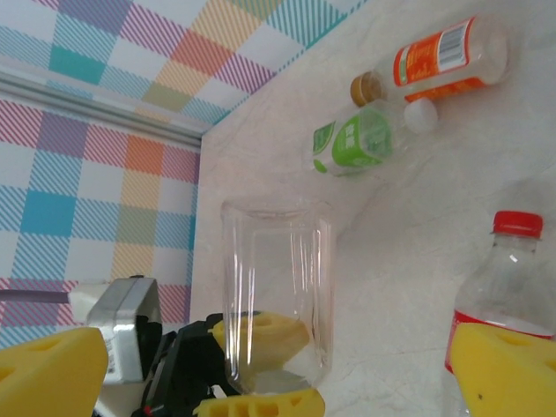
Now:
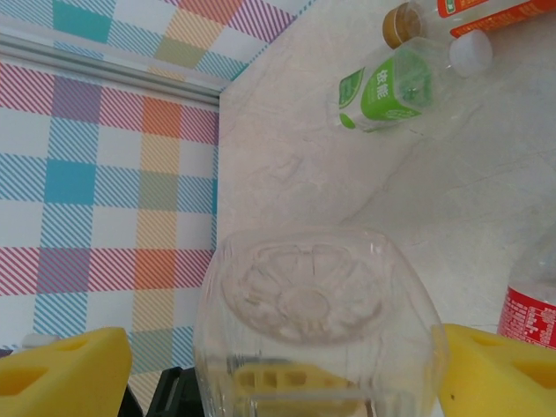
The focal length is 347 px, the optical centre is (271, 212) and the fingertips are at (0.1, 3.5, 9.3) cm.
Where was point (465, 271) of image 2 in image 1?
[421, 300]
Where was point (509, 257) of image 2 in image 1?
[457, 287]
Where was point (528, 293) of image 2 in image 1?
[467, 312]
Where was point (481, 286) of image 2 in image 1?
[435, 313]
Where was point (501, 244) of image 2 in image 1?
[450, 275]
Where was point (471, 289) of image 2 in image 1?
[427, 316]
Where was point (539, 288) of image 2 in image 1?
[476, 308]
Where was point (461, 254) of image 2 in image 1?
[418, 285]
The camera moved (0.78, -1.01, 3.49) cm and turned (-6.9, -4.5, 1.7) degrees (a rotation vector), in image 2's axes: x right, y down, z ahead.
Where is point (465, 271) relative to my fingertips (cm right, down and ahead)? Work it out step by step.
Same point in image 1: (421, 300)
Lens distortion: small
Corrected for the turn = (421, 300) rotated by (6.9, 4.5, -1.7) degrees = (453, 254)
Disparity in y = 254 - 271 = -17 px
Pixels from centre = 254 - 212 = 42 px
Depth = (focal length * move down - pixels from centre * move ahead) / disparity = (347 * (-1.01) - 42 * 3.49) / (-17) = (-350.47 - 146.58) / (-17) = -497.05 / (-17) = 29.2 cm
Right of the camera: about 16.5 cm
Down from the camera: about 5.0 cm
Offset = (right, down, depth) - fingertips = (16.5, 5.0, 29.2) - (0.1, 3.5, 9.3) = (16.4, 1.5, 19.9) cm
If I closed now, would that point be between the fingertips? no
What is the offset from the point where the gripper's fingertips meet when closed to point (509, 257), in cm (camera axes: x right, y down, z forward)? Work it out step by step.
Same point in image 1: (457, 287)
Lens distortion: small, but there's too little parallax to triangulate reliably
Estimated depth: about 27.1 cm
Right of the camera: about 18.8 cm
Down from the camera: about 3.6 cm
Offset = (right, down, depth) - fingertips = (18.8, 3.6, 27.1) - (0.1, 3.5, 9.3) = (18.7, 0.1, 17.8) cm
If I closed now, would that point be between the fingertips? no
